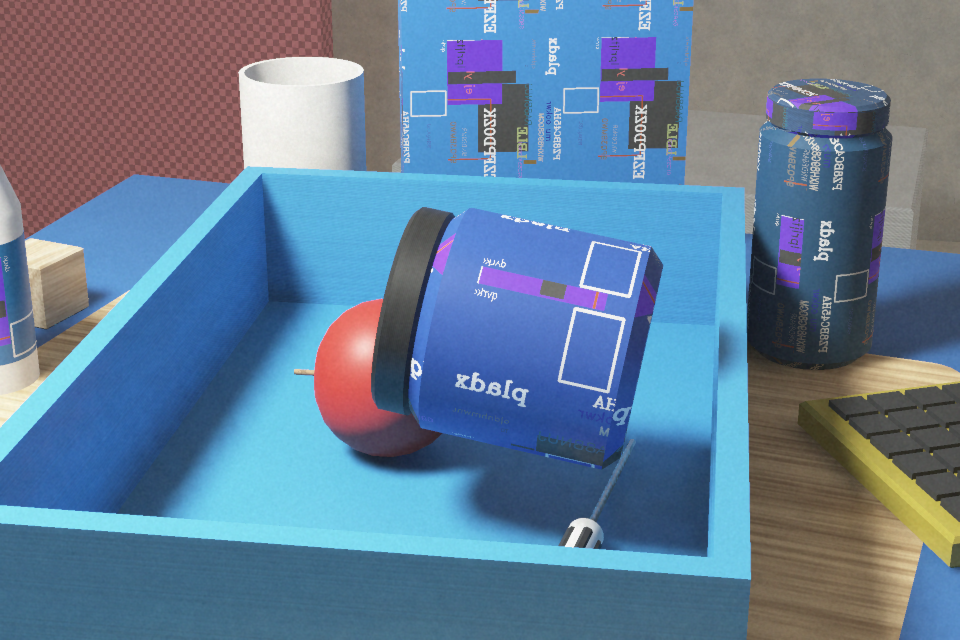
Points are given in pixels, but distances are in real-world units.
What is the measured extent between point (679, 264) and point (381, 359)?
0.276 m

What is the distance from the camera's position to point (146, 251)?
95.7cm

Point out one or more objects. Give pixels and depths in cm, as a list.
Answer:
- block [56,281]: 84.6 cm

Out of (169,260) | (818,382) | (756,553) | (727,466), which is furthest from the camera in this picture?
(818,382)

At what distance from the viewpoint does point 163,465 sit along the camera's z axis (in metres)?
0.699

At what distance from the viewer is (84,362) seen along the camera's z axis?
622 mm

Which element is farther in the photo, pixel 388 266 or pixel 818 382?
pixel 388 266

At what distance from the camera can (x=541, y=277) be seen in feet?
1.937

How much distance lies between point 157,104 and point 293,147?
77.20 inches

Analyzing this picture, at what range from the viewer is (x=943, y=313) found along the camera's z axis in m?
0.867

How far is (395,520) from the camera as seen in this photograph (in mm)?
654

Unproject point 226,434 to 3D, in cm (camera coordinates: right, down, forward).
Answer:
(-11.3, 5.1, 72.6)

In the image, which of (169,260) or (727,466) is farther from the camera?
(169,260)

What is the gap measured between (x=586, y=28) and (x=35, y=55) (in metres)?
2.125

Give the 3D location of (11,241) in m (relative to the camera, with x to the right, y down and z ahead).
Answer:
(-0.217, -0.036, 0.753)

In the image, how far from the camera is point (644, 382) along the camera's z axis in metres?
0.778

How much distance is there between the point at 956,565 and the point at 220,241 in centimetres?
37.0

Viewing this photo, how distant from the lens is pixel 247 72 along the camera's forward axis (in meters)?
0.921
